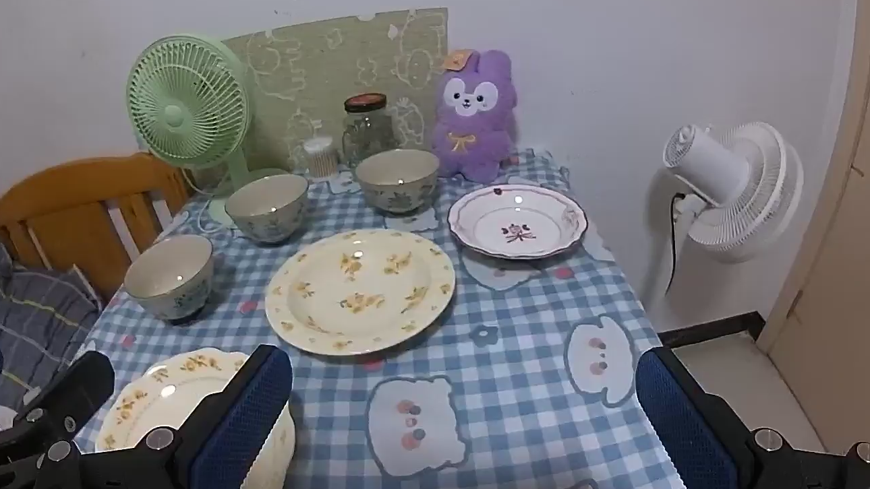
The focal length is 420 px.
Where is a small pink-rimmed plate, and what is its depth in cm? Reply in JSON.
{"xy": [512, 220], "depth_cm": 56.6}
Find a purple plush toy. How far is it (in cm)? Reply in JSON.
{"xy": [475, 98], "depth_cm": 63.9}
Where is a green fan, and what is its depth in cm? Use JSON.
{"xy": [187, 95], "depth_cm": 45.0}
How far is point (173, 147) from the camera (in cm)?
49.7
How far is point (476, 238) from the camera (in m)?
0.534
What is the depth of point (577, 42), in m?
0.683
